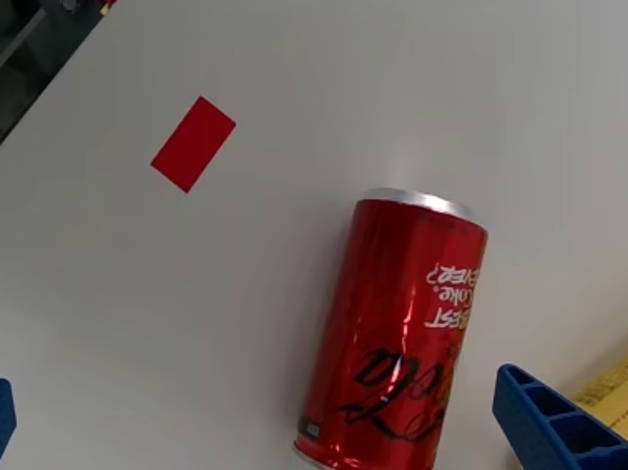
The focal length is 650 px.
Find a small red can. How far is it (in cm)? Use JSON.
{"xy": [381, 387], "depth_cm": 22.6}
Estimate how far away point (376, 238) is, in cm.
24.0
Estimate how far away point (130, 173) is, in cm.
26.0
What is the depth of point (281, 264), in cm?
27.3
